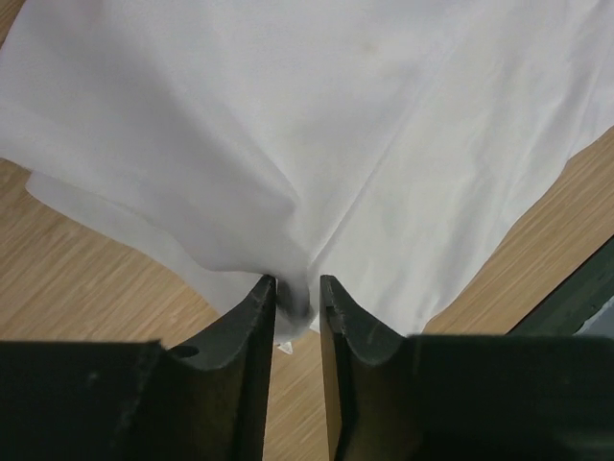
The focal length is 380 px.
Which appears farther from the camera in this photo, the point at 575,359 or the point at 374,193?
the point at 374,193

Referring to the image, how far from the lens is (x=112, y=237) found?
0.179 meters

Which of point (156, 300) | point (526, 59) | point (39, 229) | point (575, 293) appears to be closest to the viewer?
point (39, 229)

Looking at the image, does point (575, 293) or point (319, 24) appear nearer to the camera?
point (319, 24)

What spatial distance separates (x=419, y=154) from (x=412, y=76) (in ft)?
0.158

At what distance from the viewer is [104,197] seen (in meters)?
0.167

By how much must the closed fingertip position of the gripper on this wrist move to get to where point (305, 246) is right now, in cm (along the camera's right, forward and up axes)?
(0.2, 7.1, 1.0)

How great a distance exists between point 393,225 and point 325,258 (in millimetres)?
53

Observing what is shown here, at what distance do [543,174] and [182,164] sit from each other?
0.263m

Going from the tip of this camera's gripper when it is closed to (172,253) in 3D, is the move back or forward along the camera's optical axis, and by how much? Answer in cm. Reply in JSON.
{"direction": "forward", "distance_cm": 4.4}

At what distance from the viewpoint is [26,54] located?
0.443ft

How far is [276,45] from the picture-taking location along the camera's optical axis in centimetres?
16.7

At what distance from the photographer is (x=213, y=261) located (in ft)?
0.629

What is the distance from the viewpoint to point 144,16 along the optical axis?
0.138 m

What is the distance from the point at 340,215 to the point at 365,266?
0.164ft

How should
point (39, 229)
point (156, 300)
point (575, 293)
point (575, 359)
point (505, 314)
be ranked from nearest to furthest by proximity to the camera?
point (575, 359) → point (39, 229) → point (156, 300) → point (505, 314) → point (575, 293)

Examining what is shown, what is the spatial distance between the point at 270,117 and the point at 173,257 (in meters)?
0.087

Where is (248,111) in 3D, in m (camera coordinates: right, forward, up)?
(-0.028, 0.176, 0.057)

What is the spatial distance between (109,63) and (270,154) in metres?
0.078

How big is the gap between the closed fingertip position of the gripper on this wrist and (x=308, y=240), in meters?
0.073

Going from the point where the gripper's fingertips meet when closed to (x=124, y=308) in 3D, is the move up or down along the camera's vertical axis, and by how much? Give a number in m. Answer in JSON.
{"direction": "down", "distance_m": 0.022}

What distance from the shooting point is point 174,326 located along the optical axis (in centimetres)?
21.8

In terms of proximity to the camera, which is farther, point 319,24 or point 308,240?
point 308,240

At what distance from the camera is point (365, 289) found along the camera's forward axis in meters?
0.266

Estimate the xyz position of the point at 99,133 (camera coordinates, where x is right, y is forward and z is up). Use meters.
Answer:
(-0.087, 0.156, 0.041)

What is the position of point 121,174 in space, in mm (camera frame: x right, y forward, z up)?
(-82, 165, 26)

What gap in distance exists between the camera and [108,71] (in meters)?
0.145
